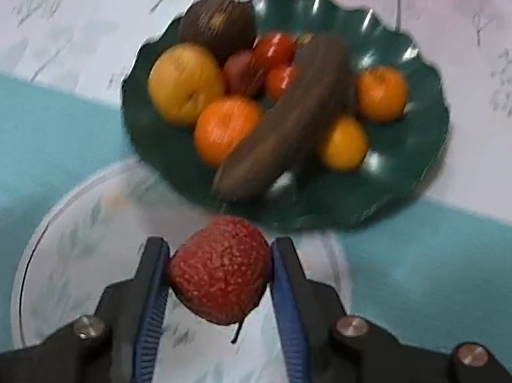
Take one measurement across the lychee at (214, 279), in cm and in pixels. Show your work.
Actual span ≈ 3.0 cm
Edge pixels: (187, 308), (260, 232)
Span in pixels = sqrt((260 - 187)^2 + (308 - 232)^2) = 105 px
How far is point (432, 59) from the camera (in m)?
0.330
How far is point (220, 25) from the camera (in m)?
0.279
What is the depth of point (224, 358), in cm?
19.5
